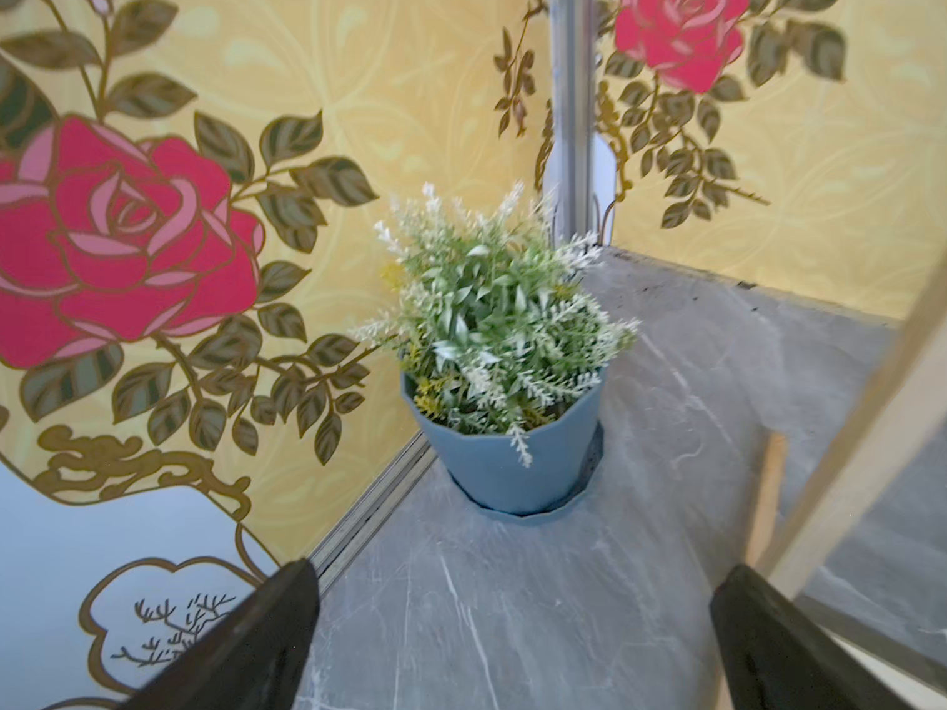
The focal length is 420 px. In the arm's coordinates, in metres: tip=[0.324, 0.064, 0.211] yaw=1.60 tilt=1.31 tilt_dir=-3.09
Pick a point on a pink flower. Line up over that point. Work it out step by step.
Pink flower: at (90, 245)
Where the gripper would land: below the image
Error right in the image ≈ -0.196 m
Error up in the image ≈ 0.141 m
Image right, in the arm's axes = (cos(yaw), sin(yaw)) = (cos(1.60), sin(1.60)) = (-0.029, 1.000)
Image up, in the arm's axes = (-sin(yaw), cos(yaw)) = (-1.000, -0.029)
Move = error right × image right + error up × image up = -0.196 × (-0.029, 1.000) + 0.141 × (-1.000, -0.029) = (-0.135, -0.200) m
Target = tip + move = (0.324, 0.064) + (-0.135, -0.200) = (0.189, -0.136) m
Length of the move = √((-0.135)² + (-0.200)²) = 0.241 m
Already lined up (within 0.02 m)? 0.241 ≥ 0.02, so no
